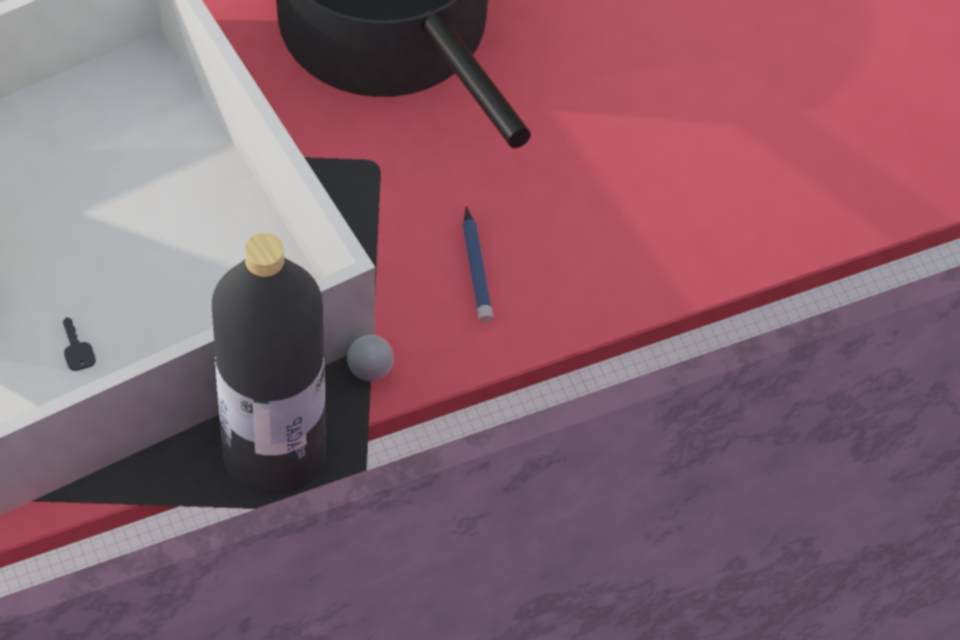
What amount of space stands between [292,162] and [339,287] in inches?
5.09

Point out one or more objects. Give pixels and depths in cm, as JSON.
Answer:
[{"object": "ball", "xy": [370, 358], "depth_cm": 283.8}, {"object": "bottle", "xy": [270, 370], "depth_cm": 263.5}]

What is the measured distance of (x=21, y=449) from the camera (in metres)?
2.72

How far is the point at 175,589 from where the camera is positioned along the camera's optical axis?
2.41m

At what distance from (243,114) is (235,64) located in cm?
4.9

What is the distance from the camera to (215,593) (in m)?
2.44

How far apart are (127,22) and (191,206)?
193 millimetres

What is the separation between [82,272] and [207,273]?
0.359 feet

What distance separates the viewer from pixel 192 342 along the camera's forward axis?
2744 mm

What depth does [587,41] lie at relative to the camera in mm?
3070

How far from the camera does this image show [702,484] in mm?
2617

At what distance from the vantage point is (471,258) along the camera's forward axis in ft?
9.60

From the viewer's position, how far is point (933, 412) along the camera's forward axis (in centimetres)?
267.9

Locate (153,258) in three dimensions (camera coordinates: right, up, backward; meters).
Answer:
(-0.287, 0.054, -2.926)

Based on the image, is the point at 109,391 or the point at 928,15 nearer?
the point at 109,391

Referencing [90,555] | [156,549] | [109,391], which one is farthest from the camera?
[90,555]

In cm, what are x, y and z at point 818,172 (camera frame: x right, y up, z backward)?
(30.5, 13.3, -299.8)

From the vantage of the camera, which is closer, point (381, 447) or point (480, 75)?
point (480, 75)
